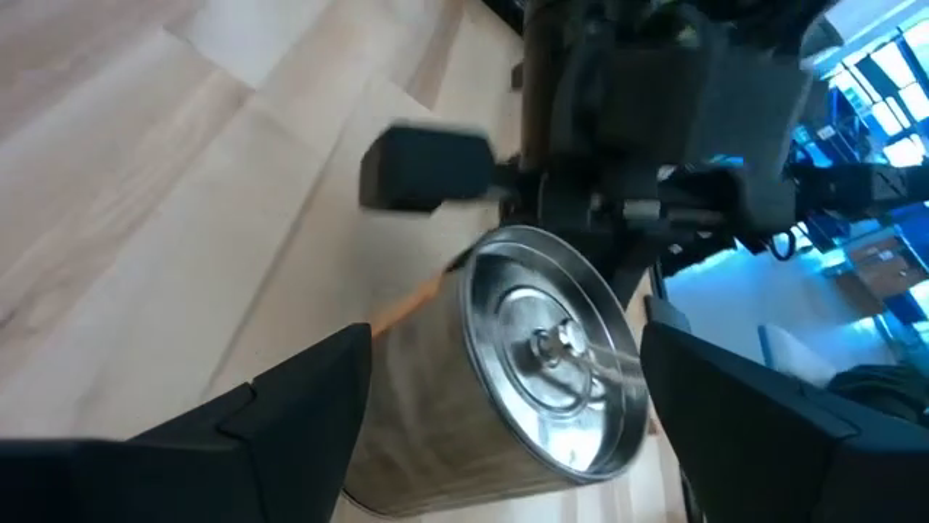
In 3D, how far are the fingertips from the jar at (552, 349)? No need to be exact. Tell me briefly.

Close to 3 cm.

